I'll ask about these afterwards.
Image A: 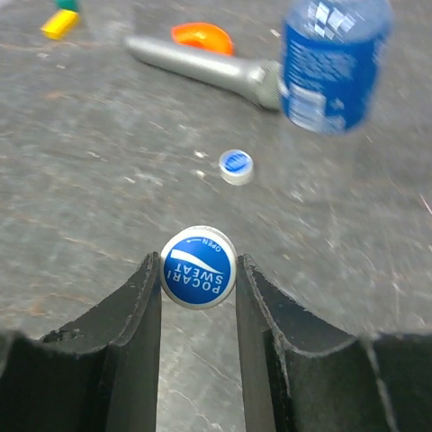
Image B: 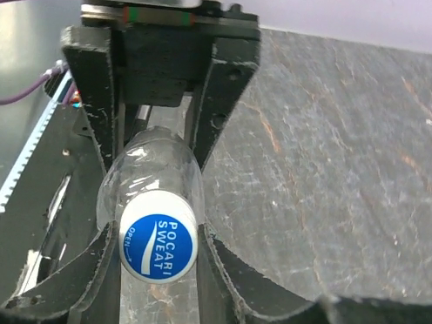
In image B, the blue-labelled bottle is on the left.
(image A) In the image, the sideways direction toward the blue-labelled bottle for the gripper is right.
